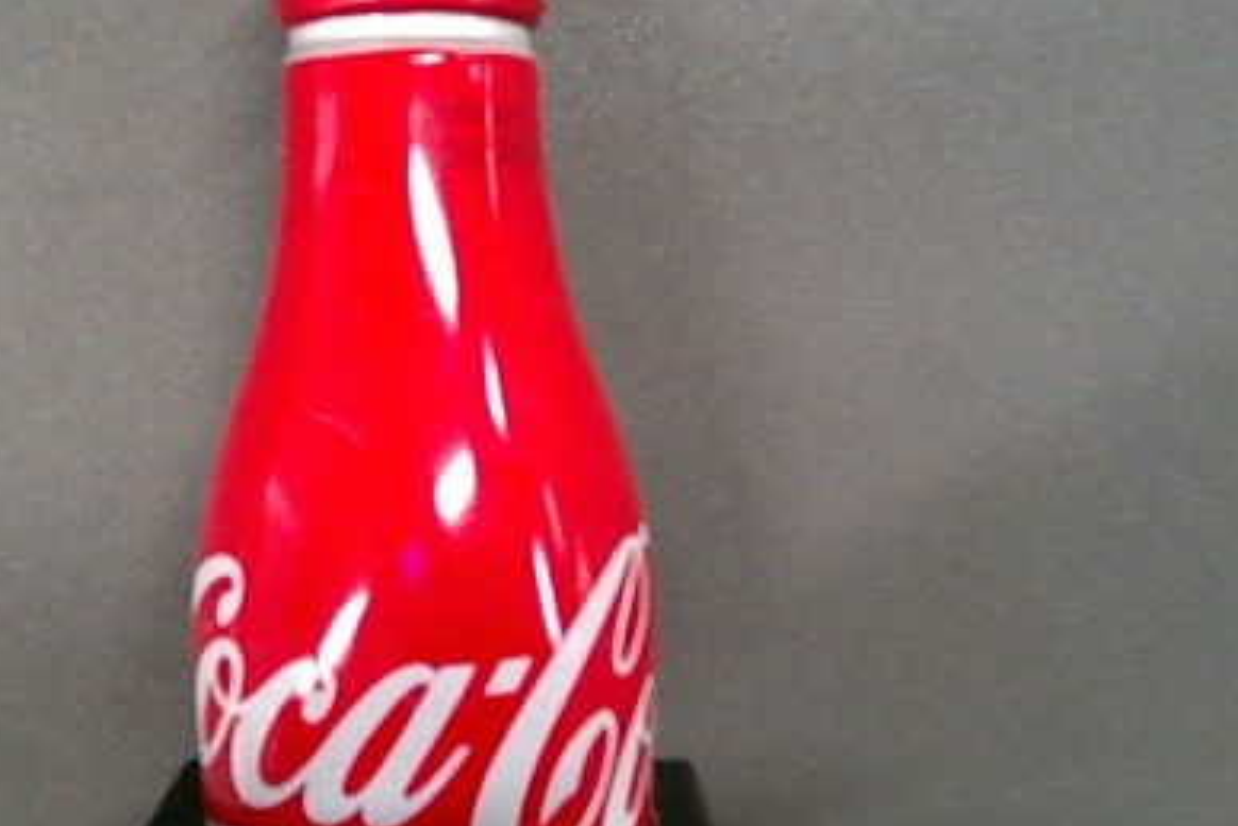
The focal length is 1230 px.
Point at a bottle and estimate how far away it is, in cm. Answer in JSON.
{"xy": [425, 613], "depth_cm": 10.8}
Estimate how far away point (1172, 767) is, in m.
0.17
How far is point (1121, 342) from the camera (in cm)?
16.3
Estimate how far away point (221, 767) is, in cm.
11.7
